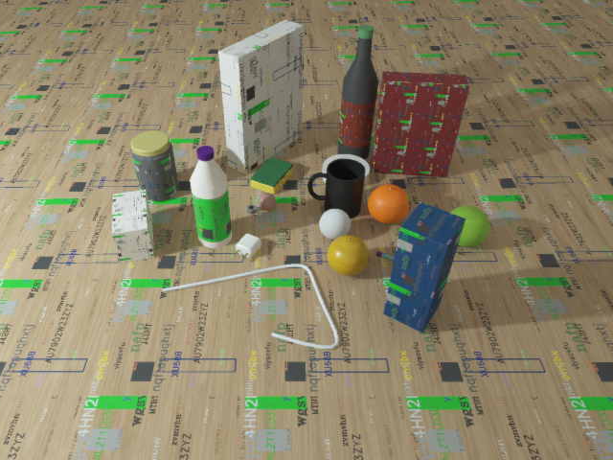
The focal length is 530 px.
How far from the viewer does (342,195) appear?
1.053 m

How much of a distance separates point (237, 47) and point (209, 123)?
346mm

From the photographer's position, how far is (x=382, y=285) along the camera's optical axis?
3.166 feet

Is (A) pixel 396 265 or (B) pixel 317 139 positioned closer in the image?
(A) pixel 396 265

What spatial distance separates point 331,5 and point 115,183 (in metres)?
1.255

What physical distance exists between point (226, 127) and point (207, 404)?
61.8cm

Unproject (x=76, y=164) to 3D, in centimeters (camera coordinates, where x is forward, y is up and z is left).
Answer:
(122.0, 15.7, 54.9)

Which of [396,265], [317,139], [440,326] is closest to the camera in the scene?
[396,265]

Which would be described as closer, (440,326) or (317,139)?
(440,326)

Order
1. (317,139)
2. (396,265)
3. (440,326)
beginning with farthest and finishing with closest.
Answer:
1. (317,139)
2. (440,326)
3. (396,265)

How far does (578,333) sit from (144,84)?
1.264 metres

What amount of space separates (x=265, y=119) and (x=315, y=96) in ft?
1.163

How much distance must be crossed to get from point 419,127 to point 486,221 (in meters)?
0.256

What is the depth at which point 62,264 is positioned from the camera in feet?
3.208

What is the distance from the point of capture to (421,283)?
822 mm

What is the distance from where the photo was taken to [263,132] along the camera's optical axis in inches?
46.96

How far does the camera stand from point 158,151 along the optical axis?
104.5cm

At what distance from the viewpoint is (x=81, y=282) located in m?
0.945

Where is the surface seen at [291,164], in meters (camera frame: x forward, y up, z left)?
(1.193, 0.148, 0.034)

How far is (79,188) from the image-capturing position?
3.780ft

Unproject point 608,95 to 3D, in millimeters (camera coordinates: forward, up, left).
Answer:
(1514, 370, -829)

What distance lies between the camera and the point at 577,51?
1729 millimetres
